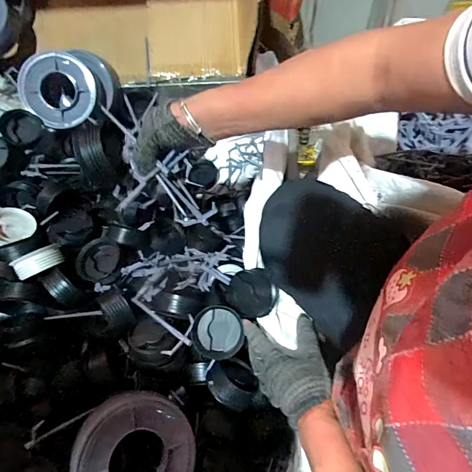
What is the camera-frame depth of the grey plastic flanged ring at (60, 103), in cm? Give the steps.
Edges: (17, 91), (97, 91)
Actual size across the line of sight ≈ 16.7 cm
Apparent size = 97 − 17 = 80 px
Focal length ≈ 350 px
Depth = focal length × actual size / apparent size = 350 × 16.7 / 80 = 73.1 cm
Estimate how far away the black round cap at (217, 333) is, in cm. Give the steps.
Edges: (217, 305), (217, 360)
Actual size across the line of sight ≈ 8.1 cm
Apparent size = 360 − 305 = 55 px
Depth = focal length × actual size / apparent size = 350 × 8.1 / 55 = 51.5 cm
